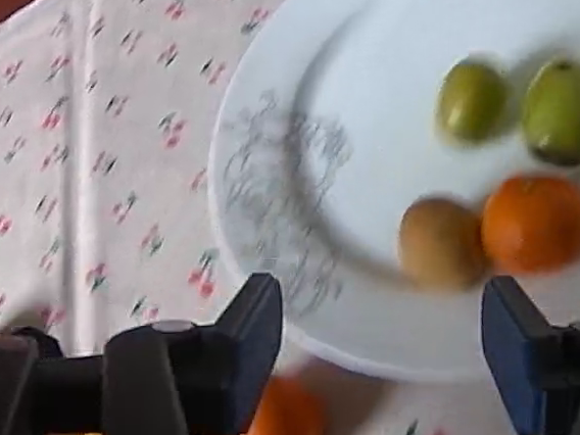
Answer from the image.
[request] Which vertical line of a 3x3 composition grid lies farther from the small brown kiwi-like fruit at (440, 245): left or right?
[reply] left
[request] With the photo rotated by two full turns, is the small orange at (537, 218) to the left or right of the small brown kiwi-like fruit at (440, 245)?
[reply] right
[request] If you ran np.flipud on the photo, which side would the small orange at (537, 218) appear on, right or left?
[reply] right
